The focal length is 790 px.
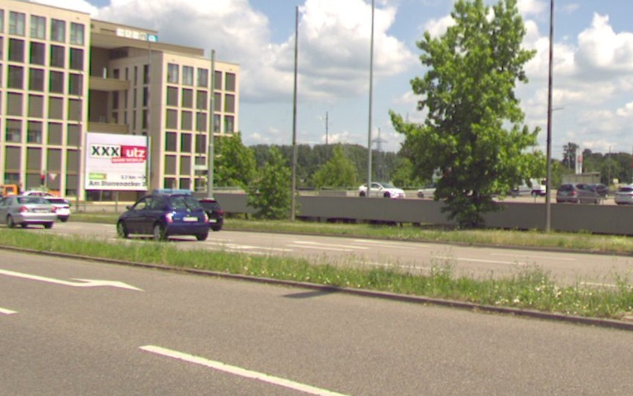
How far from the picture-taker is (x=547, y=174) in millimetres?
33558

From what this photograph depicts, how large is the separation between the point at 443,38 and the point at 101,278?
25.0m

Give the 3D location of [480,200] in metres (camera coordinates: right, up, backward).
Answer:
(7.16, -0.14, -33.64)

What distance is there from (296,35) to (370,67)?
5.82 meters

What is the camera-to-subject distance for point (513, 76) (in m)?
33.9

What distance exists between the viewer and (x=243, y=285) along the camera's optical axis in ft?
40.6

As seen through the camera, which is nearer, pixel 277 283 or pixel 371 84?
pixel 277 283

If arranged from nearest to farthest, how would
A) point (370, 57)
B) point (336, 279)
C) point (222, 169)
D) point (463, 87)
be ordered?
point (336, 279) < point (463, 87) < point (370, 57) < point (222, 169)

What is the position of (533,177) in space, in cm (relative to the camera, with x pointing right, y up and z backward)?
(963, 88, -3383)

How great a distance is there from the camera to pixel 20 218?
116 ft

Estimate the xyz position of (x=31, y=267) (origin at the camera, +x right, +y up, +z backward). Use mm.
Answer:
(-5270, -1253, -16266)

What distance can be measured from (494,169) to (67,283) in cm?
2280

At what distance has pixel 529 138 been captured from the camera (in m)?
34.2

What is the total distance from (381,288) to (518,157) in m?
23.8

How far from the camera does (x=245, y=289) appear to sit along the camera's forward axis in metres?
12.1

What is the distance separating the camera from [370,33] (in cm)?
4654

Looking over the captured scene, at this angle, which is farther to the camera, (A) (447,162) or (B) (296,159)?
(B) (296,159)

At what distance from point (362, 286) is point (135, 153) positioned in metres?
57.4

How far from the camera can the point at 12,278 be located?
1411cm

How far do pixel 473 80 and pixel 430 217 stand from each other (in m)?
11.8

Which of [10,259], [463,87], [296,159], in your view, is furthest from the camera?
[296,159]

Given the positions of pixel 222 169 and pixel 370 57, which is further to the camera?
pixel 222 169

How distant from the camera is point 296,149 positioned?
140 ft
